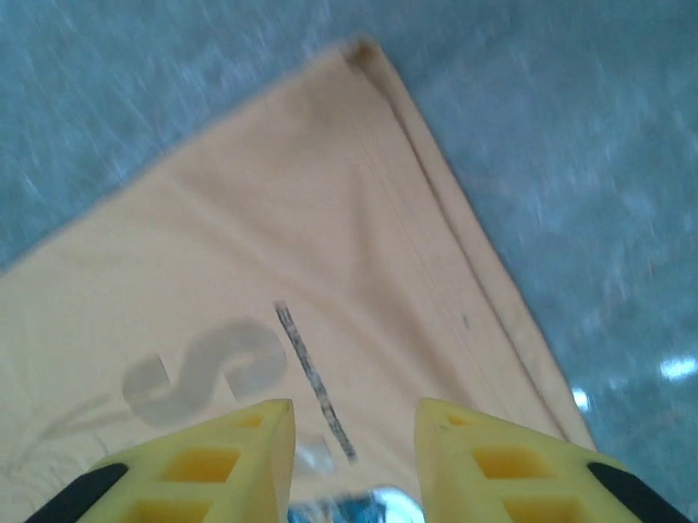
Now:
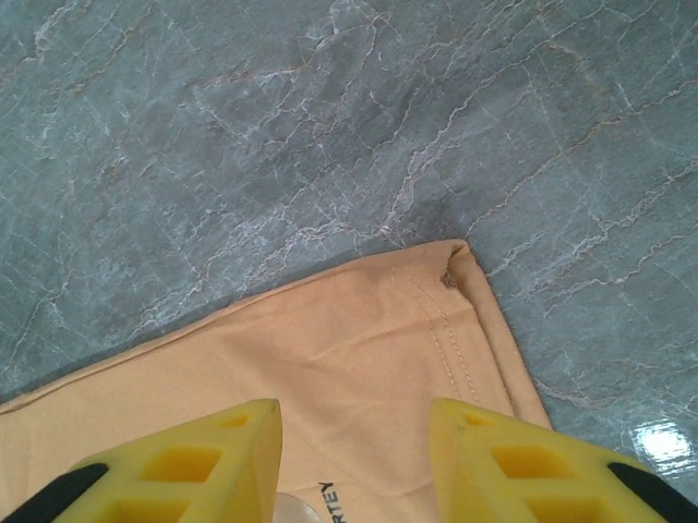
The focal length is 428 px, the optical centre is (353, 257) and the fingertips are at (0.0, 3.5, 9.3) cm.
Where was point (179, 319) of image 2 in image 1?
[135, 170]
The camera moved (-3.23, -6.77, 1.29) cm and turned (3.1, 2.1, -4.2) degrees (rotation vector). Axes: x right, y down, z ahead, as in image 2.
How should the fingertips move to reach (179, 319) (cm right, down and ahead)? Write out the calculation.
In image 1: (135, 170)
Lens distortion: small
With the camera's turn undone = (135, 170) rotated by (-3.1, -2.1, 4.2) degrees = (124, 176)
Shift in y = 176 − 319 = -143 px
Pixels from centre = 176 − 257 = -81 px
Depth = (focal length × move down − pixels from centre × move ahead) / shift = (428 × (-6.77) − (-81) × 1.29) / (-143) = (-2897.56 − (-104.49)) / (-143) = -2793.07 / (-143) = 19.5 cm
Right of the camera = (x − centre x) × depth / focal length = (179 − 353) × 19.5 / 428 = -7.9 cm
Down from the camera = (y − centre y) × depth / focal length = (319 − 257) × 19.5 / 428 = 2.8 cm
From the fingertips = (right, down, depth) − fingertips = (-7.9, 2.8, 19.5) − (0.0, 3.5, 9.3) = (-7.9, -0.7, 10.2) cm
Would closing now pinch that exact spot? no
